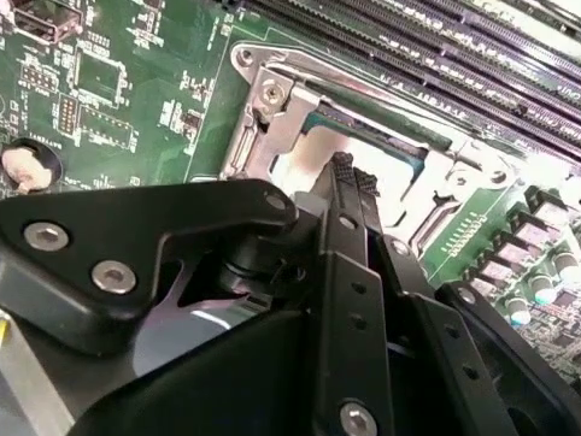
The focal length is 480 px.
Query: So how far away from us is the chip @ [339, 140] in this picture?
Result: Approximately 0.158 meters
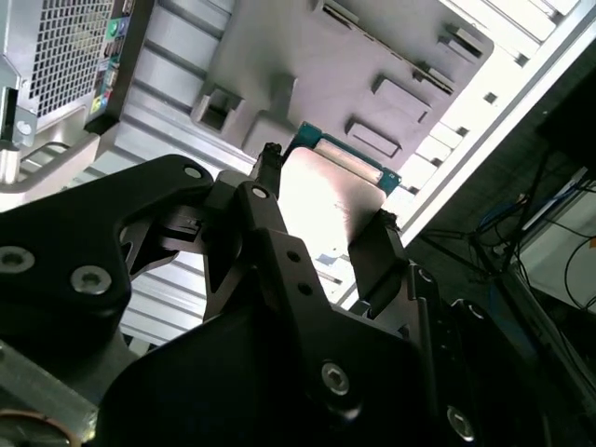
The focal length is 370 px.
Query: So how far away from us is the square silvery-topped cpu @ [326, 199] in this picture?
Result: Approximately 0.144 meters
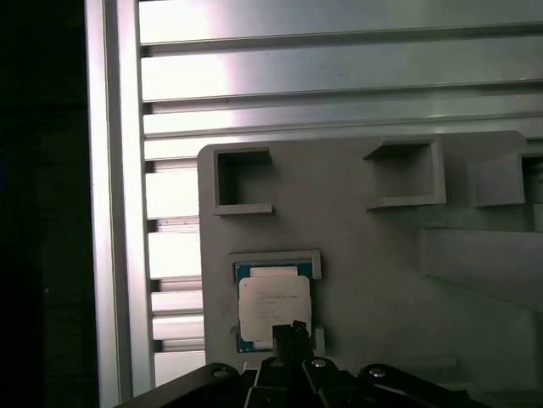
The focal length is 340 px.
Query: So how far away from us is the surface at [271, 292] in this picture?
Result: Approximately 0.201 meters
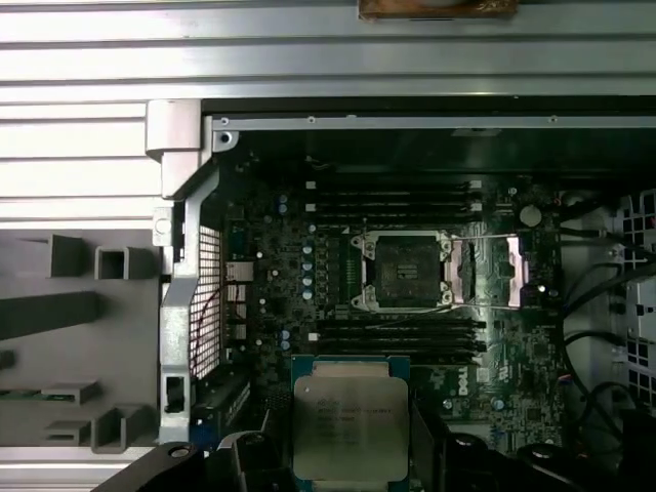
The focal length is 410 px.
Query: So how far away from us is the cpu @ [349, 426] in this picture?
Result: Approximately 0.149 meters
